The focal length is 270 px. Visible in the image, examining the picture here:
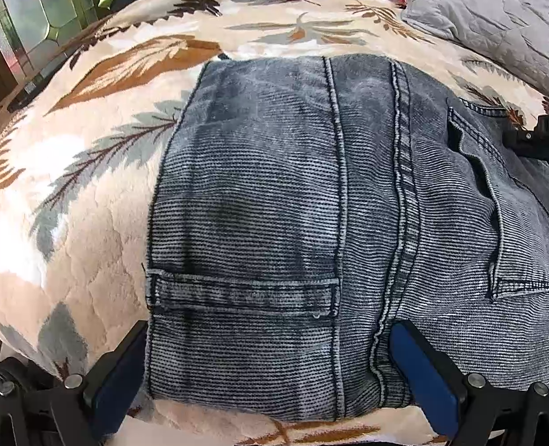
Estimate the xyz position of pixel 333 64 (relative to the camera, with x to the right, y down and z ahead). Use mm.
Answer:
(30, -83, 122)

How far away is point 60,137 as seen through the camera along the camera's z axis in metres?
0.155

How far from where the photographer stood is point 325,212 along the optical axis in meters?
0.092

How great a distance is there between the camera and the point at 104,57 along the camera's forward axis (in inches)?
8.34

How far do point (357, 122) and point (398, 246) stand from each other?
5.5 cm

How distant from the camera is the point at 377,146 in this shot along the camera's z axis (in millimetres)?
106

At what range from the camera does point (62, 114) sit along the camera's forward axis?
169 mm

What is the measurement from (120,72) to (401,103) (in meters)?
0.229

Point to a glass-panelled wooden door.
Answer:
(28, 5)

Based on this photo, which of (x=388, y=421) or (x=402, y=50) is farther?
(x=402, y=50)

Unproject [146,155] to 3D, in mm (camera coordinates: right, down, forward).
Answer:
(-75, -41, 145)

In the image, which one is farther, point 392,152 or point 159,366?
point 392,152

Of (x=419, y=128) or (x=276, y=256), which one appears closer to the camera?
(x=276, y=256)

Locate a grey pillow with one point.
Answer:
(495, 13)

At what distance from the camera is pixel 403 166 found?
0.339 feet

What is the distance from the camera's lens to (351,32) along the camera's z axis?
26.2 centimetres

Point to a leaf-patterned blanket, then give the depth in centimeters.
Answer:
(64, 187), 13.5 centimeters

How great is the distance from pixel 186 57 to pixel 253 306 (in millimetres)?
223

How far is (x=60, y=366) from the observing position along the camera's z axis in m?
0.102

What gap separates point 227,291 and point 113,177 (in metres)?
0.108
